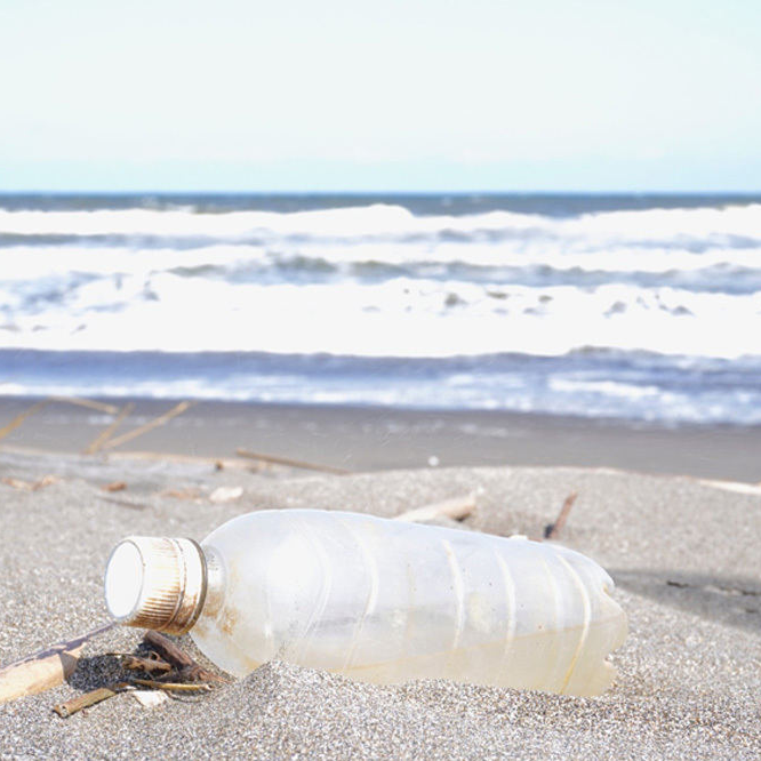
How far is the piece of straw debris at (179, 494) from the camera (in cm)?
403.3
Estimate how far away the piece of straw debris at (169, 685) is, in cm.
175.4
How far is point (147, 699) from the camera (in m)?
1.729
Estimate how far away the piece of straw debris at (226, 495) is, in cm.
398.8
